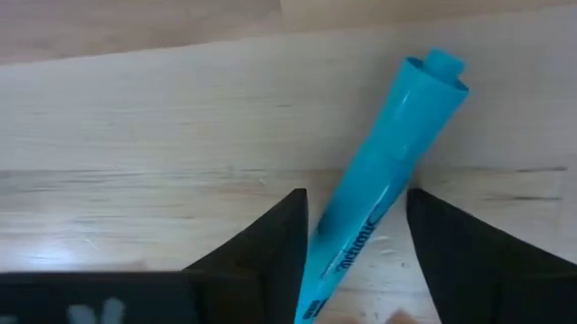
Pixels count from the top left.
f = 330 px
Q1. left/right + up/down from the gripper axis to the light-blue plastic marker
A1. right: 1.2 centimetres / up: 4.0 centimetres

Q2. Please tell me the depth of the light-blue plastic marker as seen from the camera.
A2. 7.1 centimetres

